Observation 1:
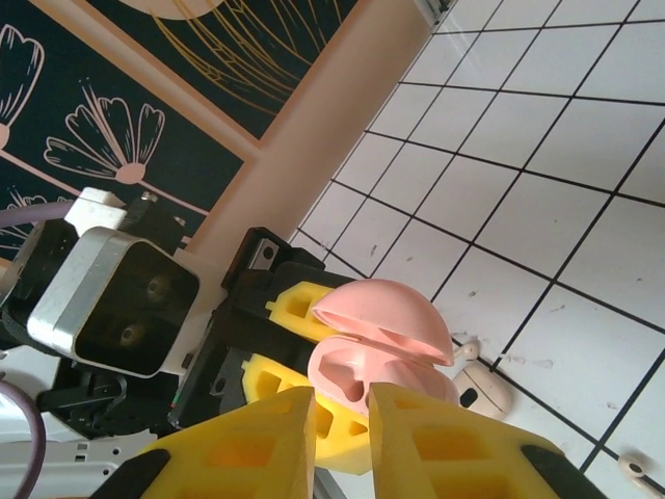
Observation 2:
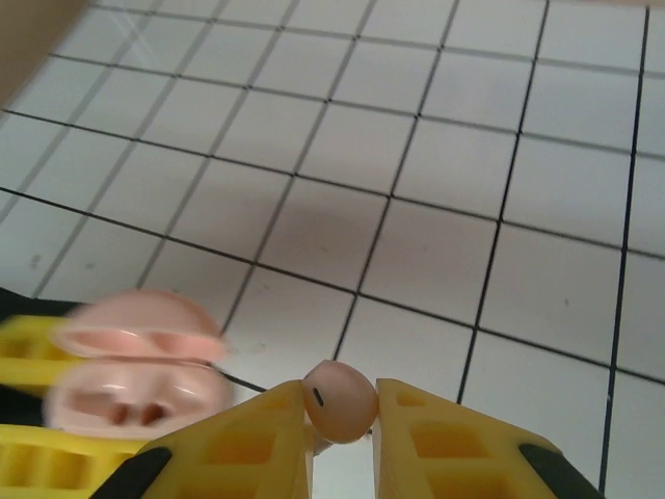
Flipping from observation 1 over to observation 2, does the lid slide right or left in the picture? Left.
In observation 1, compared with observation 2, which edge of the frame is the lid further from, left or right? Left.
